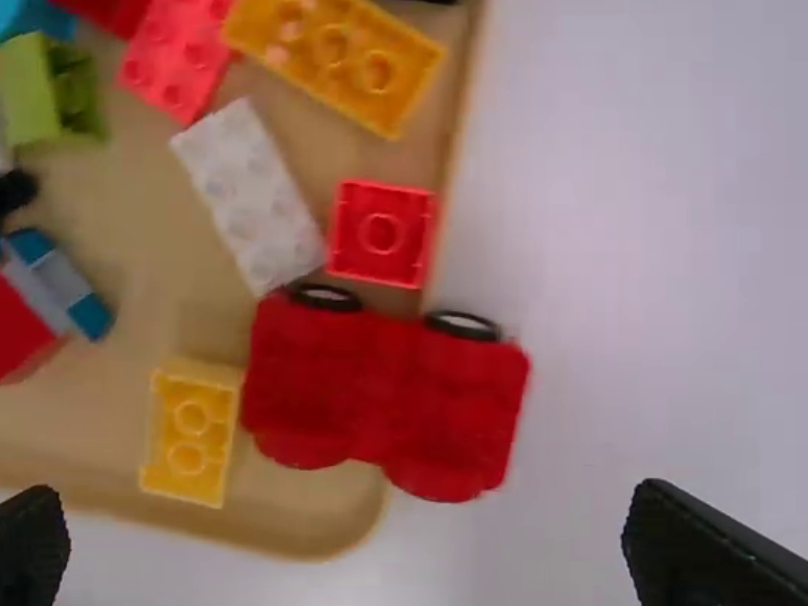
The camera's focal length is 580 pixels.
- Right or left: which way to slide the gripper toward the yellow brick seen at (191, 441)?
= left
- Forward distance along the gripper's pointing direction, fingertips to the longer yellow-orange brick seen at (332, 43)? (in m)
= 0.129
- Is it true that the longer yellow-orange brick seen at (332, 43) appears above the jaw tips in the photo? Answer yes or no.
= Yes
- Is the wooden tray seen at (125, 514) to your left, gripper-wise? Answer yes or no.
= Yes
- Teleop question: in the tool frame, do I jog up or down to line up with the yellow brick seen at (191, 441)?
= down
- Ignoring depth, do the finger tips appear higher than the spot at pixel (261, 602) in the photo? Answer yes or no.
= Yes
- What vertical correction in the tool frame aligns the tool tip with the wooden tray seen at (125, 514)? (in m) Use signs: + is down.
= 0.109
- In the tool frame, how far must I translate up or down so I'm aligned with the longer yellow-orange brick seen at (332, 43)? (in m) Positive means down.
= -0.066
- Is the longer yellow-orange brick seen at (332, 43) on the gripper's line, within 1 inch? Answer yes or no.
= No
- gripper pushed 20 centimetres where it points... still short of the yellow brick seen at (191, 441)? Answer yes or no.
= No
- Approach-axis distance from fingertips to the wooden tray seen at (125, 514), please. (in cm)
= 10.6
